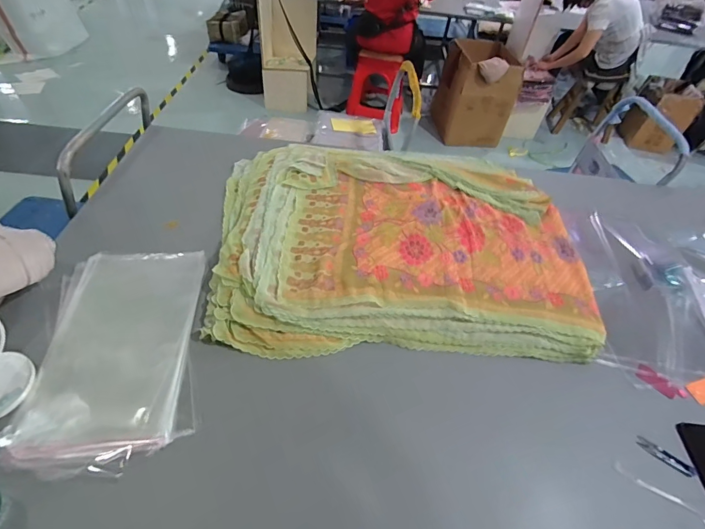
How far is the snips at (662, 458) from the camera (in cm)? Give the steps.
Edge pixels: (636, 439), (695, 476)
Physical size ≈ 13.8 cm
Apparent size = √((695 - 636)² + (476 - 439)²) = 70 px
Focal length ≈ 390 px
Depth = focal length × physical size / apparent size = 390 × 13.8 / 70 = 76.9 cm
